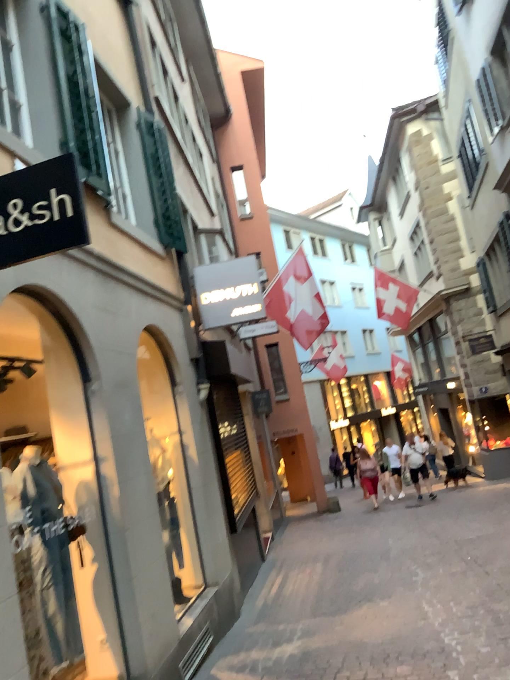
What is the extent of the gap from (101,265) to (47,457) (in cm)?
148

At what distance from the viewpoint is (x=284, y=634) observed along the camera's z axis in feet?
15.9

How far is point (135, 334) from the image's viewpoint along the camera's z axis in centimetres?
491

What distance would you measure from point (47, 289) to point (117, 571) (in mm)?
1946

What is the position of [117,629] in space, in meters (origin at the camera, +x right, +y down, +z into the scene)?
(-0.92, 2.00, 3.83)

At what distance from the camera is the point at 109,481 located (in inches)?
155

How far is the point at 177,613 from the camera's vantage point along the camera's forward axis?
448cm

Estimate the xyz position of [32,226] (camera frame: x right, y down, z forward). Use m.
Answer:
(-0.91, -0.44, 2.33)

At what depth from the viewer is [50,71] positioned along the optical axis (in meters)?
4.41

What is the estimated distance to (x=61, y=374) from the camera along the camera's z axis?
409 centimetres

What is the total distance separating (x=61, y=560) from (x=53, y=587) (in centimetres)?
15

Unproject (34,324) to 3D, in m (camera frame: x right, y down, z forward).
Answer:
(-1.57, -0.06, 4.06)

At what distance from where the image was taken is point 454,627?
4387 mm

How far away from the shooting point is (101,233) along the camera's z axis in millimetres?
4605

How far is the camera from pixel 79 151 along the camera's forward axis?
4.45 metres
